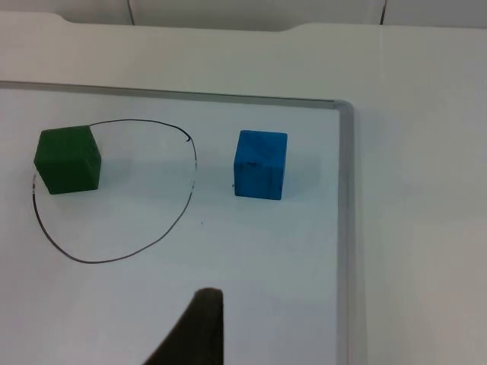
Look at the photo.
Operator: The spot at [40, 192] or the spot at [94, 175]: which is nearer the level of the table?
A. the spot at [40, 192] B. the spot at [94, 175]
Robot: A
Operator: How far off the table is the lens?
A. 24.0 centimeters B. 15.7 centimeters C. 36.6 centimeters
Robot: C
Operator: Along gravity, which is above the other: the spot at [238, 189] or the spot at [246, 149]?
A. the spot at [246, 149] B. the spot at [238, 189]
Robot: A
